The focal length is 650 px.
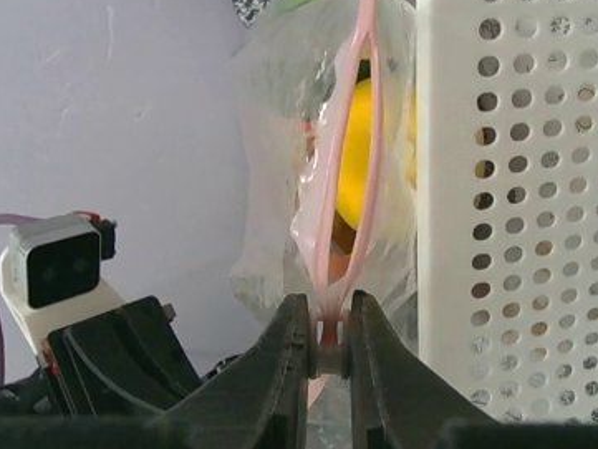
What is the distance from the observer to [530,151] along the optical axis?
0.750 feet

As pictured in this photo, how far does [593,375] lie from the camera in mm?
266

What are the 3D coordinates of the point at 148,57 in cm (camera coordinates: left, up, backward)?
(16.9, 18.9, -74.4)

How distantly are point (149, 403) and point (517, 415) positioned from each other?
0.582 ft

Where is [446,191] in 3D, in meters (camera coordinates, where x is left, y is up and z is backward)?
(-0.051, 0.012, -0.224)

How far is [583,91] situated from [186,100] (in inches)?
23.69

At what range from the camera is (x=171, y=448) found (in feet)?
0.114

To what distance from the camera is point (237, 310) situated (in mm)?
872

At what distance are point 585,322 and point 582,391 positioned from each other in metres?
0.031

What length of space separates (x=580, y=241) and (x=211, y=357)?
0.695m

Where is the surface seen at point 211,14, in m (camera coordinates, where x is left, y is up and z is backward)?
(0.100, 0.241, -0.750)

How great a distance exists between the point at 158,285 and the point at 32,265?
48.4cm

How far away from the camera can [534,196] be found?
237 millimetres

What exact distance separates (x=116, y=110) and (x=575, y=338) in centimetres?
61.0

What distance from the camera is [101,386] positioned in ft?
1.116

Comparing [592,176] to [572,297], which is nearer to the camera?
[592,176]

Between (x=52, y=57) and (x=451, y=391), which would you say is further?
(x=52, y=57)

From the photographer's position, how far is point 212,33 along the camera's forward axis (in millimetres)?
757

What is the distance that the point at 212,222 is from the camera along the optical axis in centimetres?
82.6

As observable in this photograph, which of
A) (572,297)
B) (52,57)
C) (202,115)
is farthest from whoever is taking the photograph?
(202,115)

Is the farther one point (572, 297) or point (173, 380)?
point (173, 380)

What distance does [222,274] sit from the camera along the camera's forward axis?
85.0 centimetres

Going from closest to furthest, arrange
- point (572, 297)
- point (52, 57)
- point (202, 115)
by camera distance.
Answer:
1. point (572, 297)
2. point (52, 57)
3. point (202, 115)
